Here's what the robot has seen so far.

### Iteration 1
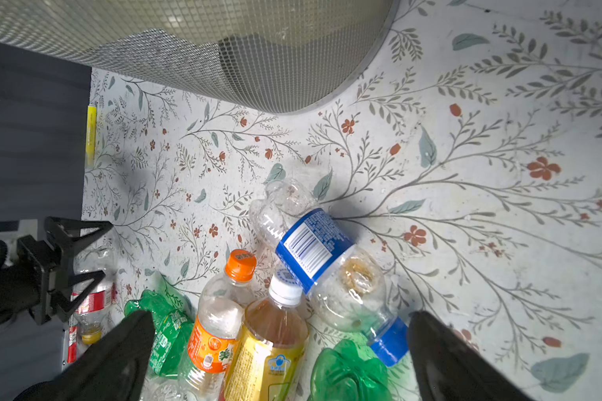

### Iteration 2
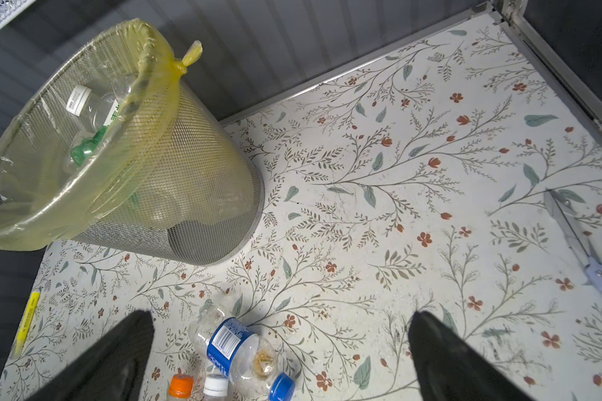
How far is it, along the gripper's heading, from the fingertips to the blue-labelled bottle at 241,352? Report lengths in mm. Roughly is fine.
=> 139 millimetres in the pointing direction.
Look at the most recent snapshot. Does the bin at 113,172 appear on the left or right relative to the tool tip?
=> Going by the photo, left.
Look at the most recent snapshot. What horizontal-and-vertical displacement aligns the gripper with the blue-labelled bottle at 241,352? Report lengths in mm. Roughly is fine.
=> 54 millimetres to the left and 241 millimetres down, then it's aligned.
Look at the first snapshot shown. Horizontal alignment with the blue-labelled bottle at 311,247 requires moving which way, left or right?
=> The answer is right.
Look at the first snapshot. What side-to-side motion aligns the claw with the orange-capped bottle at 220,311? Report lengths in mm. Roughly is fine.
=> 66 millimetres to the left to line up with the orange-capped bottle at 220,311.
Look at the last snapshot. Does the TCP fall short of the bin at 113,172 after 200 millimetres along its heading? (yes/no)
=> No
